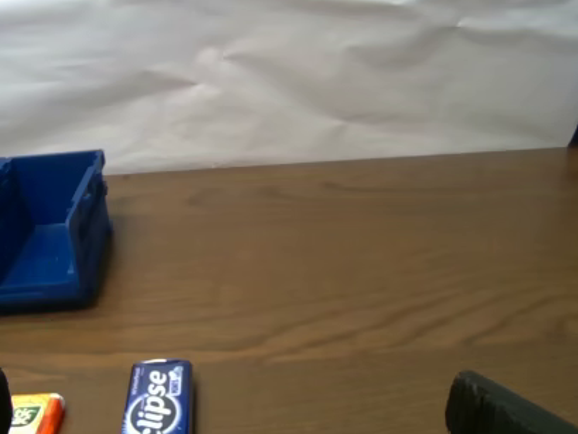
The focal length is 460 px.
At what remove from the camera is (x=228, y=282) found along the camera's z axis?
1.320ft

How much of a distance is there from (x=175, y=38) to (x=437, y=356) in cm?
43.2

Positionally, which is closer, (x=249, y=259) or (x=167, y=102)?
(x=249, y=259)

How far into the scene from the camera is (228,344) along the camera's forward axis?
336 mm

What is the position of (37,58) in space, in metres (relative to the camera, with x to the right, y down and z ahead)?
(-0.294, -0.186, 0.512)

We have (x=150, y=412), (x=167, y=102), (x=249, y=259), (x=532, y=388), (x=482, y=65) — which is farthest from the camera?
(x=482, y=65)

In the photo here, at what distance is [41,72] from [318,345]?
450mm

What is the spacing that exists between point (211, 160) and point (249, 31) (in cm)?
16.7

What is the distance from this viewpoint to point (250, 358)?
325 mm

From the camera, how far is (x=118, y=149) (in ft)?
1.909

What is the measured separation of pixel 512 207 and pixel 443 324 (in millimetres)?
232

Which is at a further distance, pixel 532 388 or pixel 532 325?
pixel 532 325

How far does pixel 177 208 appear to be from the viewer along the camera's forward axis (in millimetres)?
520

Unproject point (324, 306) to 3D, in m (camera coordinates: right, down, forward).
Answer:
(0.027, 0.072, 0.378)

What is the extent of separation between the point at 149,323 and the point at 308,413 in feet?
0.472

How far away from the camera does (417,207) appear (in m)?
0.534

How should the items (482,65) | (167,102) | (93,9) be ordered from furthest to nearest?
(482,65)
(167,102)
(93,9)

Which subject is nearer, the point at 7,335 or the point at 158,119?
the point at 7,335

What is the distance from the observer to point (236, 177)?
597mm

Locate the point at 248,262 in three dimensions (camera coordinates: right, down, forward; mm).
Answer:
(-39, 42, 430)

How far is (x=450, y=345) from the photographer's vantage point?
1.134ft

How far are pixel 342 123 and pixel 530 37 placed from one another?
24.5cm

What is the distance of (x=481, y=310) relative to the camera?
0.382 m
